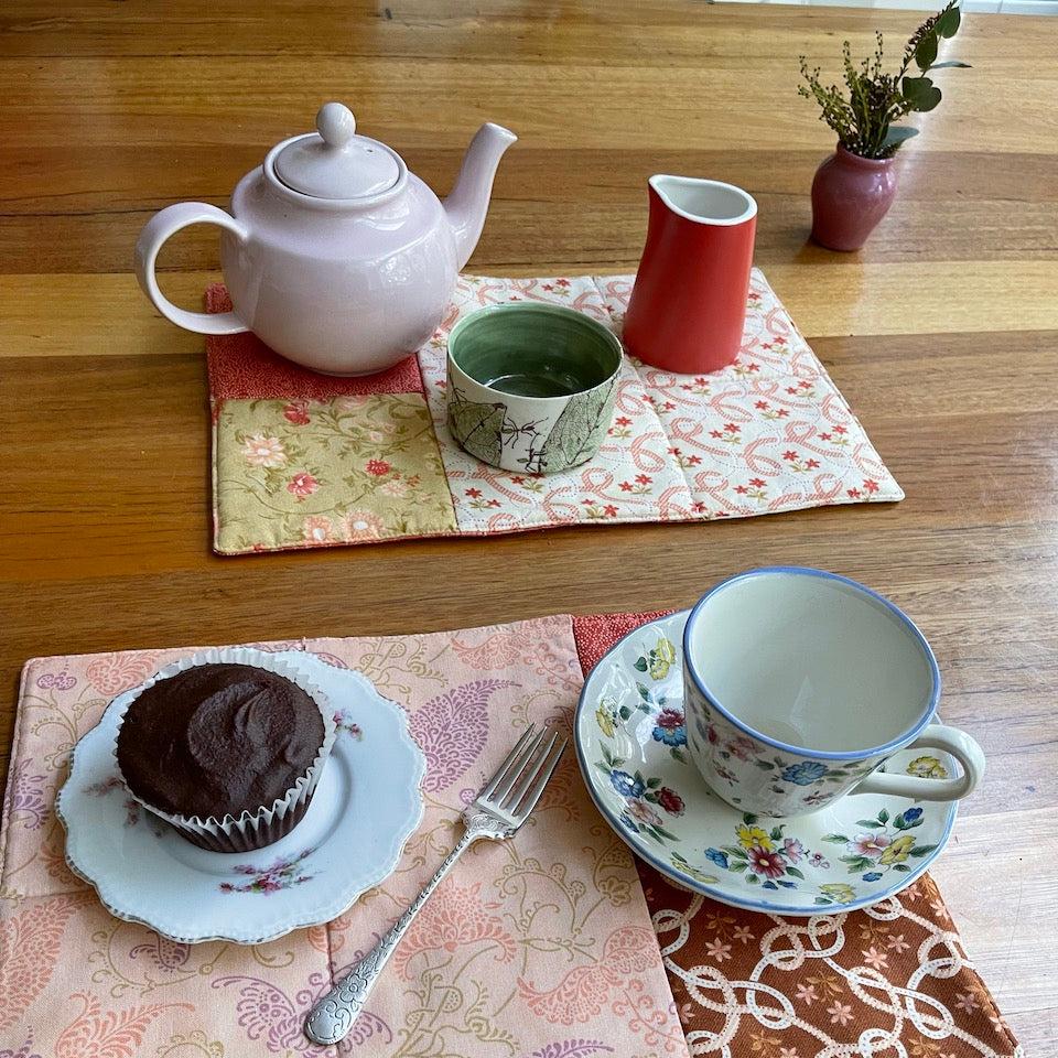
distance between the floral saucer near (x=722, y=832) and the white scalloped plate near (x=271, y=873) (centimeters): 18.0
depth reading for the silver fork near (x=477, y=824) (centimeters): 69.0
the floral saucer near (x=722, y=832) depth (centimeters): 69.0
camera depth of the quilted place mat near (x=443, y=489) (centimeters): 86.2
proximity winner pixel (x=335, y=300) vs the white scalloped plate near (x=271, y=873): white scalloped plate near (x=271, y=873)
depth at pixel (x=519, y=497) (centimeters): 86.3
